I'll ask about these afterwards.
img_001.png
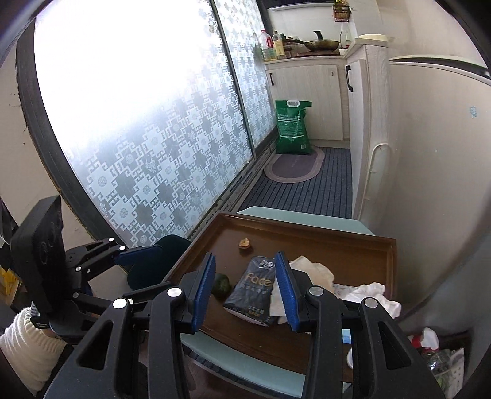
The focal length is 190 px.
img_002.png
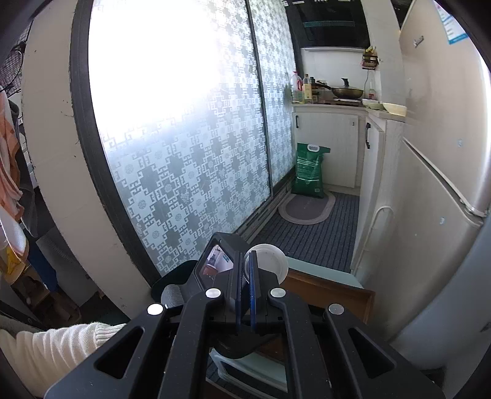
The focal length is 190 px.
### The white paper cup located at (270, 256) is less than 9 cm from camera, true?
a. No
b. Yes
a

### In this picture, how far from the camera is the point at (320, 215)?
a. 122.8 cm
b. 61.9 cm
a

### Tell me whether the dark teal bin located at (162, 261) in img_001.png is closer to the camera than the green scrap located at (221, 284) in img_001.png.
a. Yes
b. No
b

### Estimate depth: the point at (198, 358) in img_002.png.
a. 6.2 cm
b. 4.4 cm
b

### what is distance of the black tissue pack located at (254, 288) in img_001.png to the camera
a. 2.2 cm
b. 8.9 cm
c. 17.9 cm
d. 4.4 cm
c

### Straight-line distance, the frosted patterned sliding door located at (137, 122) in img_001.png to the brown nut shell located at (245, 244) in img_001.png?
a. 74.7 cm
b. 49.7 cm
b

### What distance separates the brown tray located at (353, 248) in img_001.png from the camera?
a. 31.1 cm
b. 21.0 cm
b

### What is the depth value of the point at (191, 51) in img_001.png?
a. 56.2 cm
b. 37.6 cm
a

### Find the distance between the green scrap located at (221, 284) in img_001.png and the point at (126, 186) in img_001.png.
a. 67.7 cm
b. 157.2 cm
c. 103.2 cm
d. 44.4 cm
d

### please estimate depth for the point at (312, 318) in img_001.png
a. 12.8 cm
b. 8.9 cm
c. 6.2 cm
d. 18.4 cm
c

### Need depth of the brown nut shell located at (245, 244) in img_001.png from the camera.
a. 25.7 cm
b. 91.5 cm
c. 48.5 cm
a

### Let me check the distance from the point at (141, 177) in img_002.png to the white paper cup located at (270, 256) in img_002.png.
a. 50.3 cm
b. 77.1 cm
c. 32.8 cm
a

